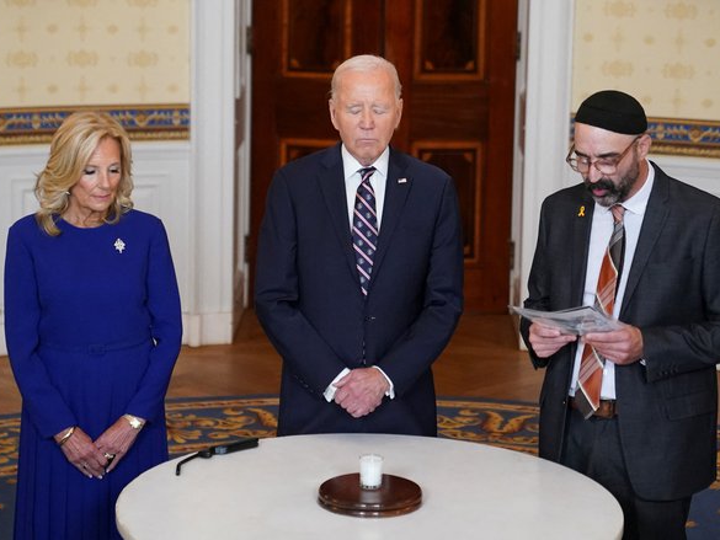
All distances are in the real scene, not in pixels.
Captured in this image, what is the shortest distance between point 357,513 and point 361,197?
1.07m

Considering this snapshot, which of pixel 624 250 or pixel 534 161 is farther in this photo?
pixel 534 161

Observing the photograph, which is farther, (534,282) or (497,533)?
(534,282)

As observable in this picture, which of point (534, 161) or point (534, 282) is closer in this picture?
point (534, 282)

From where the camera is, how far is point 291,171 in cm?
358

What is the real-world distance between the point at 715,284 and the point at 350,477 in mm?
960

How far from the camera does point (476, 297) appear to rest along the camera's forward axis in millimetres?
8348

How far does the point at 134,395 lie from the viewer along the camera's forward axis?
3511mm

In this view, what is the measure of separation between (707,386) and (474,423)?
281 cm

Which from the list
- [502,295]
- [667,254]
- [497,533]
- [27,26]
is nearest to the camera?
[497,533]

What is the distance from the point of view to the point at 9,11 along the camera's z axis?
692 cm

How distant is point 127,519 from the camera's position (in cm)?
267

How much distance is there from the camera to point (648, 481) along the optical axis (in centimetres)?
318

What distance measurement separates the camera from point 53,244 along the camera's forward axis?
136 inches

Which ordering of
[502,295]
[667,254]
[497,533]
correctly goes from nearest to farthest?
[497,533] < [667,254] < [502,295]

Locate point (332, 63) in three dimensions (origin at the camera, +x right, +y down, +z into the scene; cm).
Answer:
(-16, -120, 799)

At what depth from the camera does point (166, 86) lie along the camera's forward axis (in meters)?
7.20

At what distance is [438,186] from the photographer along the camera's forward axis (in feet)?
11.8

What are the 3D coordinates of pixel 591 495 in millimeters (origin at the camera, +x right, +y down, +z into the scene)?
(482, 469, 2861)

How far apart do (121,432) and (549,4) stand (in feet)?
14.2

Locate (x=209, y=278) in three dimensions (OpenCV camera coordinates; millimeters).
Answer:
(-808, 46, 7407)

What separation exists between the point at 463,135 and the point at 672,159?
4.95 feet

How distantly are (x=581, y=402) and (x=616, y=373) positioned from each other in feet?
0.37
